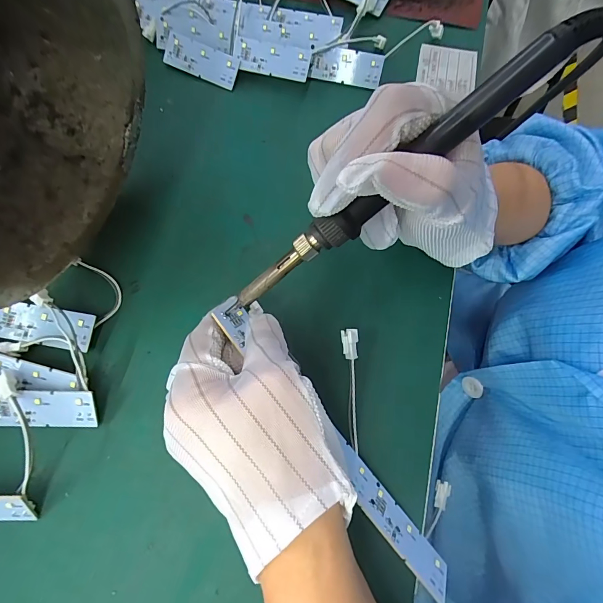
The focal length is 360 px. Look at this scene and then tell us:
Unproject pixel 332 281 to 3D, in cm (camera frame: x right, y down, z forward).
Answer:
(2.1, -1.4, 24.3)

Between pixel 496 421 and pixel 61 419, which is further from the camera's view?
pixel 496 421

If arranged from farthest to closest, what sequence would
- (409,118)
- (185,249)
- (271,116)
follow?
(271,116)
(185,249)
(409,118)

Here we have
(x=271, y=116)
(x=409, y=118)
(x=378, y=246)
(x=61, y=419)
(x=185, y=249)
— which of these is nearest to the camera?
(x=409, y=118)

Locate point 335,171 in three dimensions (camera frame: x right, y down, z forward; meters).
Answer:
(0.014, -0.055, 0.151)

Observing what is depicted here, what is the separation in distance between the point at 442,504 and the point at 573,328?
151 millimetres

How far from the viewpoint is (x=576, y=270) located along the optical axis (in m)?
0.24

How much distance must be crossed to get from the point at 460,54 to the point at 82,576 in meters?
0.47

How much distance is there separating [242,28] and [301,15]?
2.18 inches

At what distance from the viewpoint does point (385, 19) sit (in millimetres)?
326

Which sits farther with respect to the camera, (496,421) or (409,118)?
(496,421)

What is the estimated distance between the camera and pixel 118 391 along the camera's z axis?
23.1cm

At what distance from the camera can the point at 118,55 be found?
0.21 meters

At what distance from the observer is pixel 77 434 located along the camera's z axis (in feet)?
0.73

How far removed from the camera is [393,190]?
0.481ft

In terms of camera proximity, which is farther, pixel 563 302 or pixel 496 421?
pixel 496 421

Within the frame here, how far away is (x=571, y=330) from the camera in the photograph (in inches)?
8.43

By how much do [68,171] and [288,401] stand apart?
0.22m

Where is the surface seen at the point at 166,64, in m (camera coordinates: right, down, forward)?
(-0.117, -0.205, 0.308)

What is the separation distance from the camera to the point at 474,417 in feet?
0.99

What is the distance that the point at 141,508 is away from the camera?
213 mm

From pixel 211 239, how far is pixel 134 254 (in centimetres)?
5.6

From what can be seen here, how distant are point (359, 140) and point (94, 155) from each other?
19.5 cm
